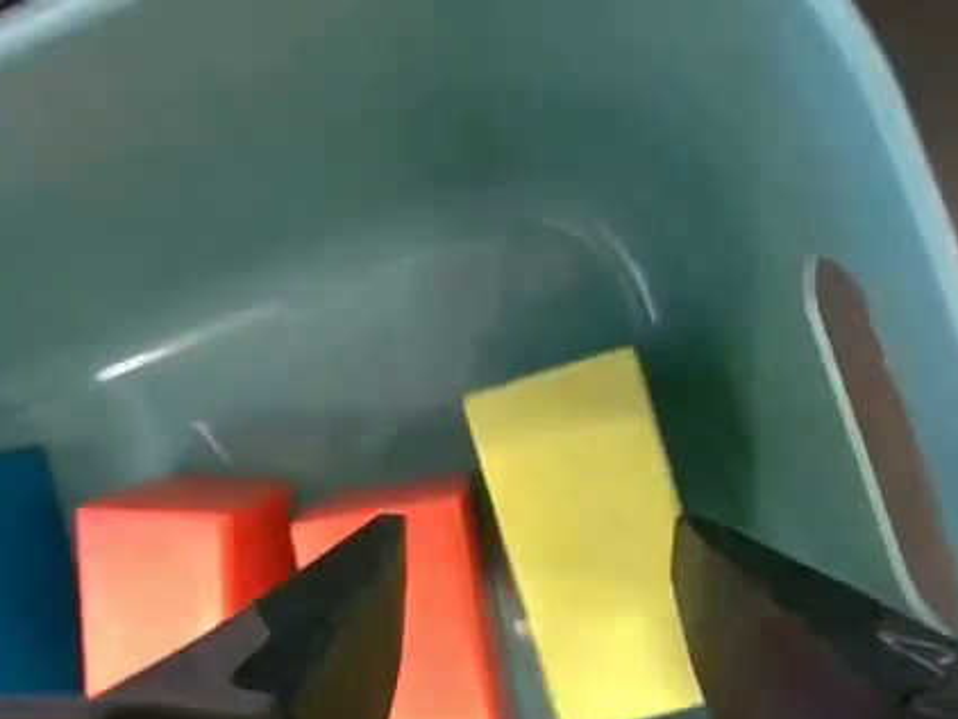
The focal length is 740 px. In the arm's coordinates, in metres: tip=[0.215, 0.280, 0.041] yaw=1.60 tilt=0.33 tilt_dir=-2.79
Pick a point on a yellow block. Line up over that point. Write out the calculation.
Yellow block: at (573, 454)
Spot straight below the gripper: (545, 534)
Offset right in the picture: about 0.004 m
Offset up in the picture: about 0.013 m
Picture right, in the arm's axes = (cos(yaw), sin(yaw)) = (cos(1.60), sin(1.60)) = (-0.029, 1.000)
Picture up, in the arm's axes = (-sin(yaw), cos(yaw)) = (-1.000, -0.029)
Move = offset right * picture right + offset up * picture up = 0.004 * (-0.029, 1.000) + 0.013 * (-1.000, -0.029) = (-0.013, 0.004) m
Goal = tip + move = (0.215, 0.280) + (-0.013, 0.004) = (0.202, 0.284) m
Distance to move = sqrt((-0.013)^2 + 0.004^2) = 0.014 m
Lined up already (within 0.02 m)? 0.014 < 0.02, so yes
